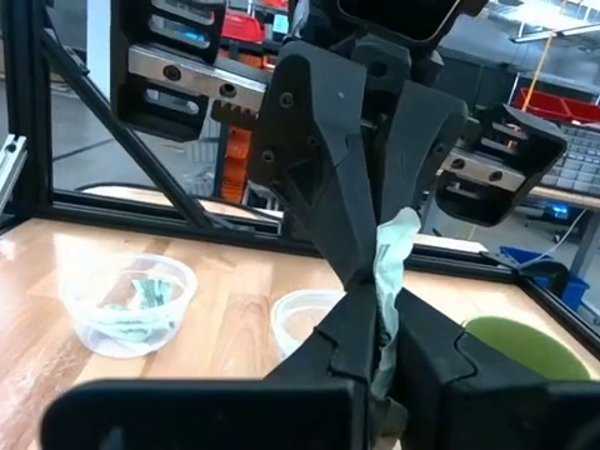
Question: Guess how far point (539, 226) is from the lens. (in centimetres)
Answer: 397.1

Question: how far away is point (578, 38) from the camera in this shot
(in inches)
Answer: 161.9

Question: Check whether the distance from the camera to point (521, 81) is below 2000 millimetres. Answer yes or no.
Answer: No

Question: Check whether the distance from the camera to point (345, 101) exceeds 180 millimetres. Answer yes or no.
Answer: No

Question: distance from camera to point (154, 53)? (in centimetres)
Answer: 15.3

